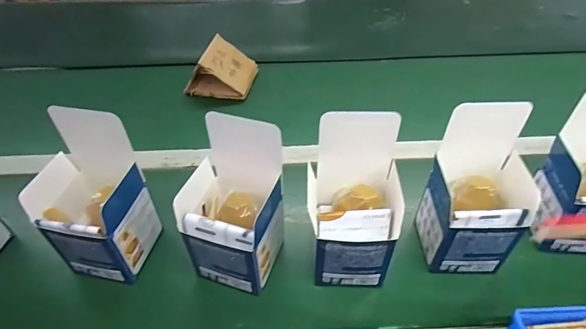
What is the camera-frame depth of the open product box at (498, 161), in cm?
40.8
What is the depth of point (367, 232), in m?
0.357
